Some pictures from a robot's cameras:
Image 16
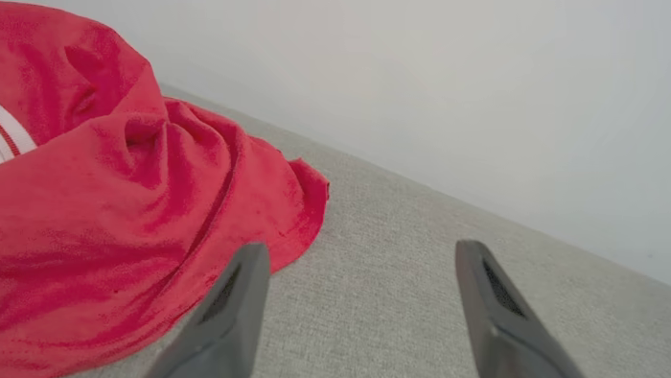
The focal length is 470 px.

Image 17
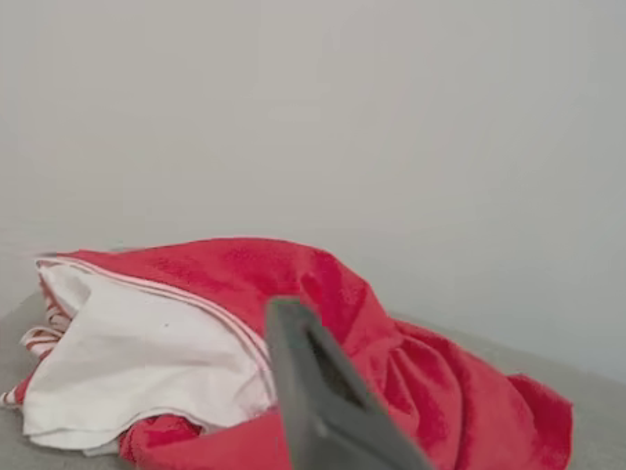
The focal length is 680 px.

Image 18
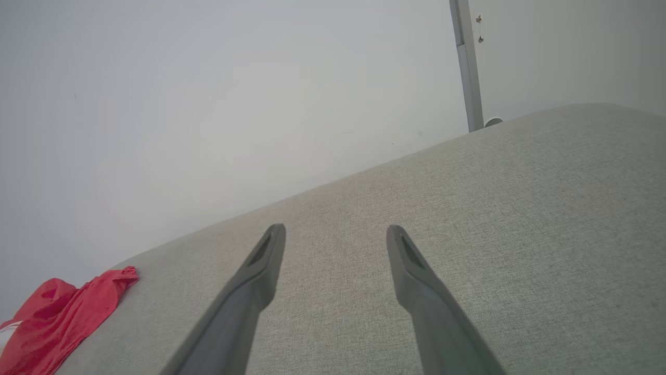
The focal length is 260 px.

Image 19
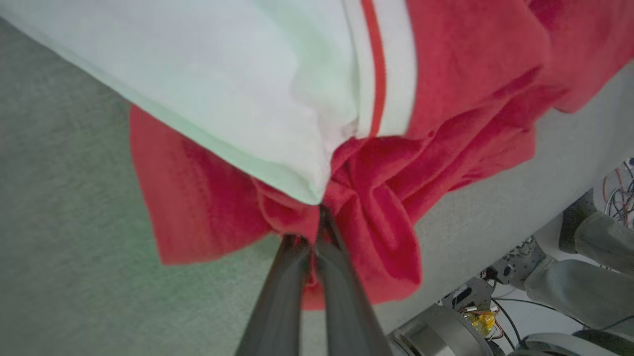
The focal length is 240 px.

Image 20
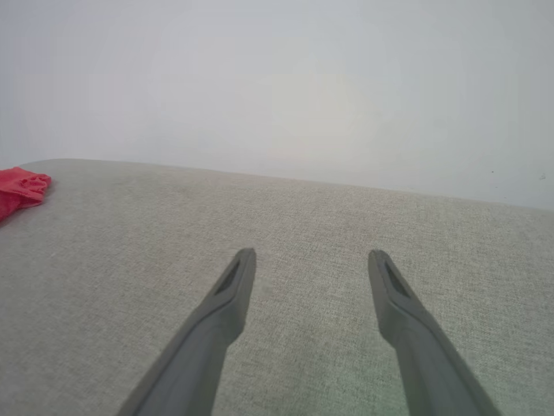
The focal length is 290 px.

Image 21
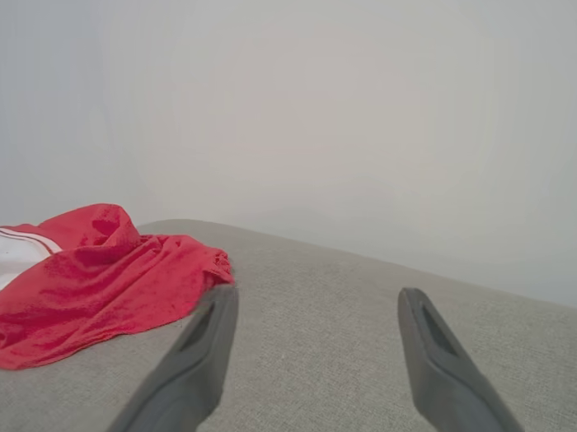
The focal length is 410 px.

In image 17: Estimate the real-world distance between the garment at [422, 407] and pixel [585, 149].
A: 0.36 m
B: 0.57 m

A

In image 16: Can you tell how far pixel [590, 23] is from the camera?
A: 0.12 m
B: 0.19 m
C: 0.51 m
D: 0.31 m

C

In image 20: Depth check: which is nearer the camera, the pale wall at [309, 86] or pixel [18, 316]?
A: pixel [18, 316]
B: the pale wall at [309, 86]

A

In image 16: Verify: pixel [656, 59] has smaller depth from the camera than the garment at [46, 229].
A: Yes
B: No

B

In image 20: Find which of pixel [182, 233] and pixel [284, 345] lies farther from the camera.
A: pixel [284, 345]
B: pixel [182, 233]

B

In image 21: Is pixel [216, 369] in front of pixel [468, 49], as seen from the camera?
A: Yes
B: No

A

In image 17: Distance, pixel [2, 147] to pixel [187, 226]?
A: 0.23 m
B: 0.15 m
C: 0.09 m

A

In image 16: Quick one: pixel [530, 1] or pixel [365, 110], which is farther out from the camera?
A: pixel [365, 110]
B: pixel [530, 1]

A

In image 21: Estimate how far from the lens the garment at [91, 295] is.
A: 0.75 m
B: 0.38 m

B

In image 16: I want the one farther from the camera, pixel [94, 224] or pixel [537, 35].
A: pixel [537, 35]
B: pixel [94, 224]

A

